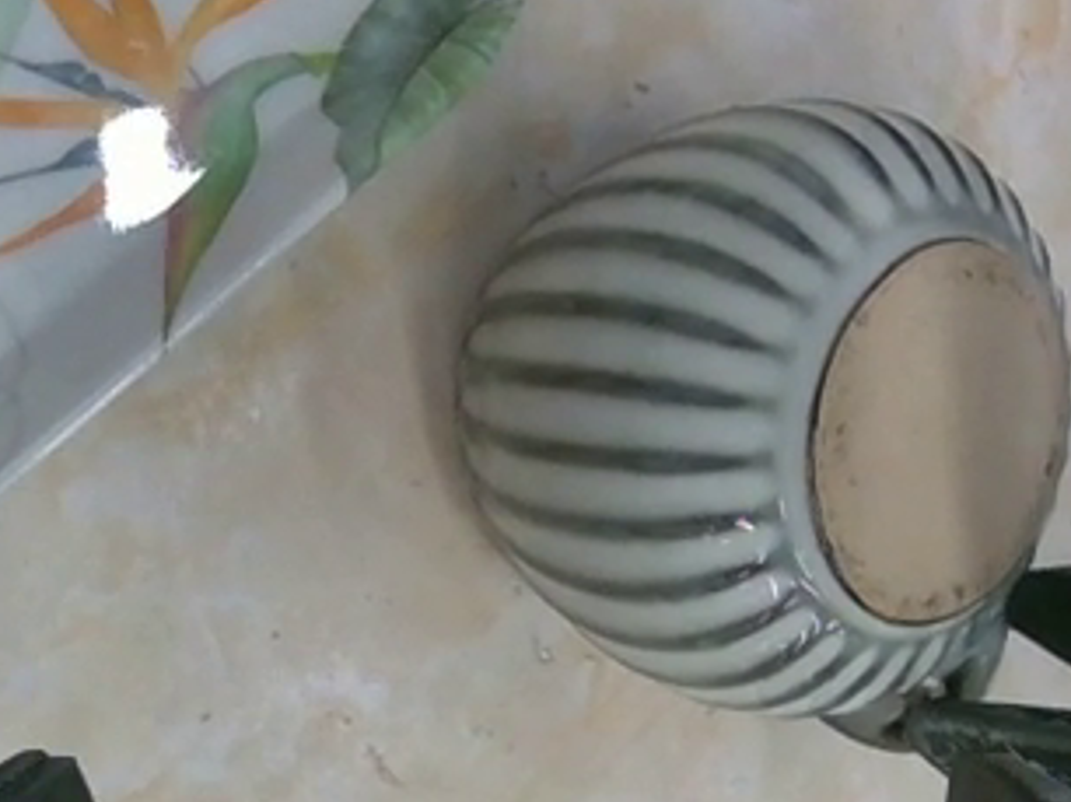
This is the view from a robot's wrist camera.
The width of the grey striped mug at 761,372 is 99 mm.
